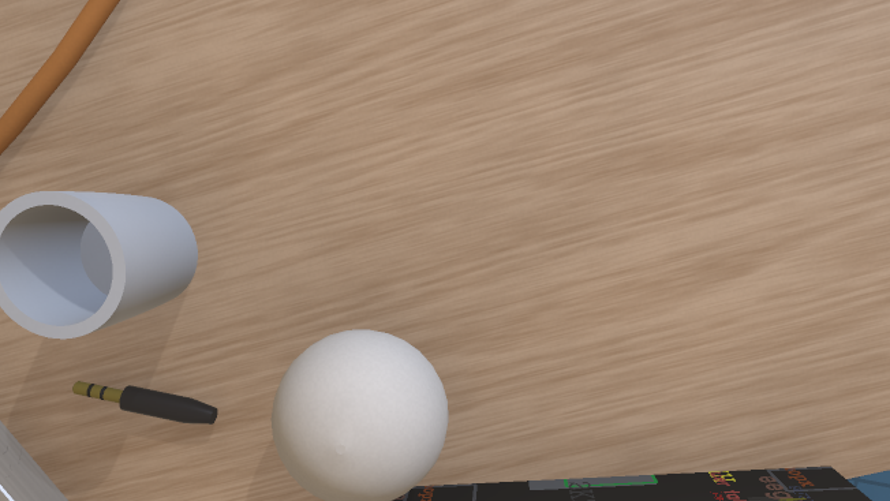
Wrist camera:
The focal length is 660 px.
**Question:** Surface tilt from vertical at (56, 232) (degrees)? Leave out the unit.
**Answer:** 2

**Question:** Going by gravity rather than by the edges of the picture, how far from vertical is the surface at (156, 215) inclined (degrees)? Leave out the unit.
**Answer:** 3

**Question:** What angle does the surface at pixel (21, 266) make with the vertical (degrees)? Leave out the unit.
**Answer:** 1

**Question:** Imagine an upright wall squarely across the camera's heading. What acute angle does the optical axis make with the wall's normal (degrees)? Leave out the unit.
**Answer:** 83

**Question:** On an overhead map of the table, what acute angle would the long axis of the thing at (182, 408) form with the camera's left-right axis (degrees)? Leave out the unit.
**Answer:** 11

